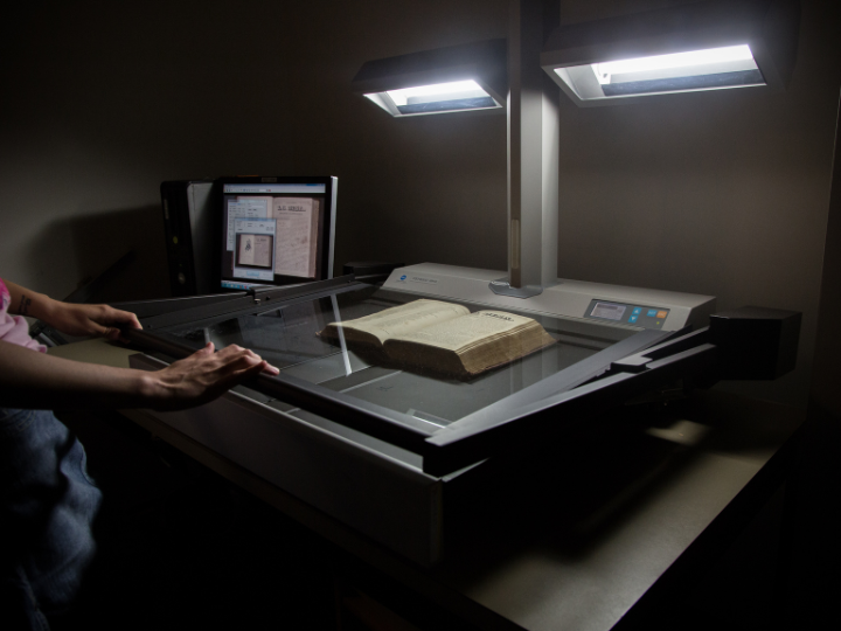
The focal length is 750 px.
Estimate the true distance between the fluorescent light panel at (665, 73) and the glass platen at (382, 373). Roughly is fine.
0.8 meters.

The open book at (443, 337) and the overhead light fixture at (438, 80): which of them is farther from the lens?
The overhead light fixture.

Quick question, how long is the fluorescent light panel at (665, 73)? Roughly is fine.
0.4 meters.

